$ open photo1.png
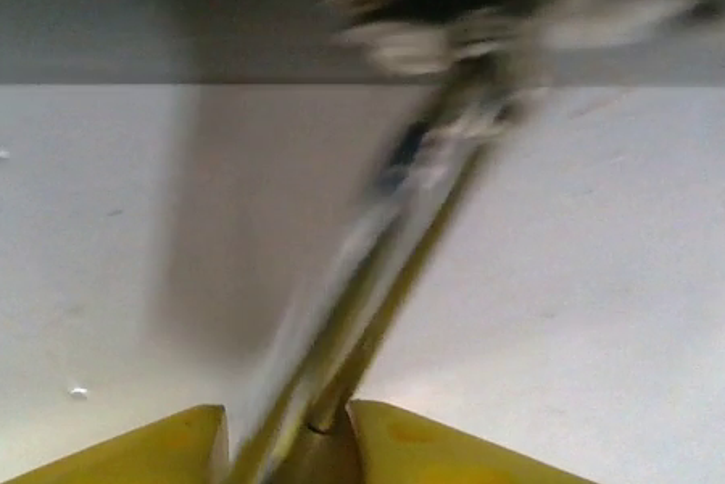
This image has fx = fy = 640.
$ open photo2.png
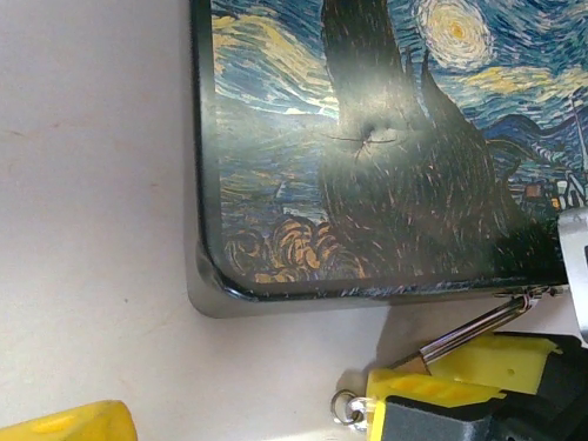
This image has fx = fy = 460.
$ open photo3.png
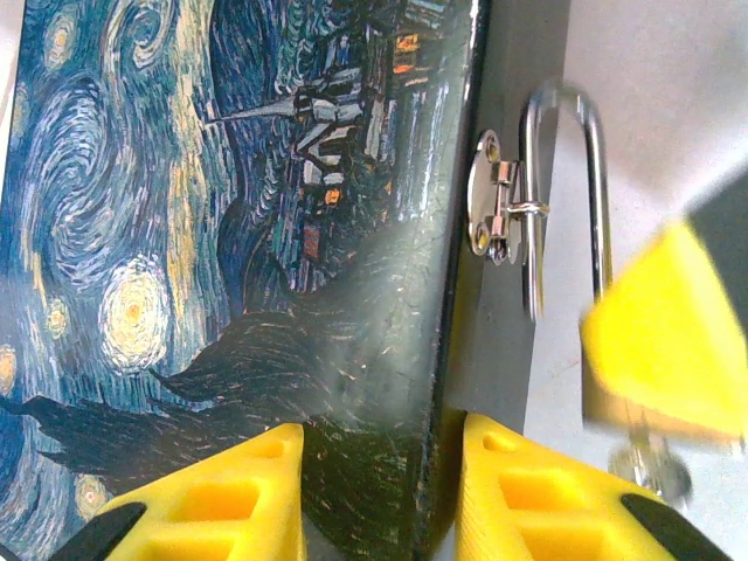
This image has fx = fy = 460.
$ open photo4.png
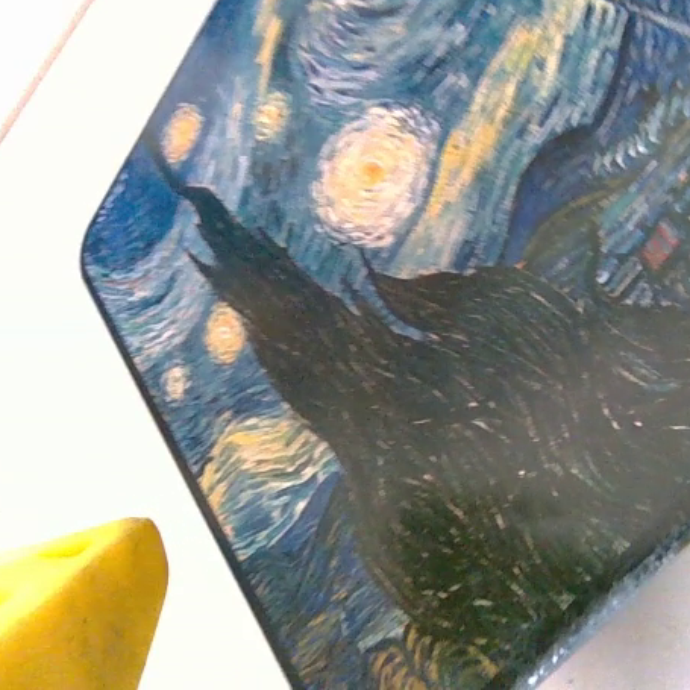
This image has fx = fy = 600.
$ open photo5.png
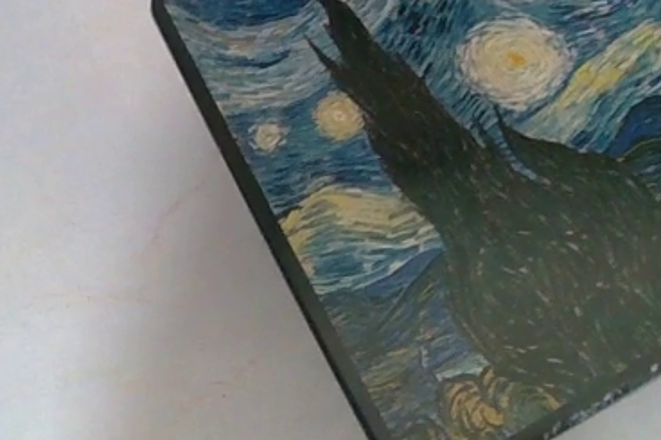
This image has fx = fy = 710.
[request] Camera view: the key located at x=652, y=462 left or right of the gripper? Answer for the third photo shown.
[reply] The side of the gripper that the key located at x=652, y=462 is on is the right.
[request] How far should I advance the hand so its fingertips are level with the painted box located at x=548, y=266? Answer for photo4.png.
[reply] Measured along the approach axis, the fingertips are short of the painted box located at x=548, y=266 by 1 in.
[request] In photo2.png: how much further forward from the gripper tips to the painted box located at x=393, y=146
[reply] Moving straight along its axis, the tool tip reaches the level of the painted box located at x=393, y=146 after 3 in.
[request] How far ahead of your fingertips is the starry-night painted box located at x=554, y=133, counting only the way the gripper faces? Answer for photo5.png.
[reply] Along the tool axis, the starry-night painted box located at x=554, y=133 sits beyond the tool tip by 4 in.
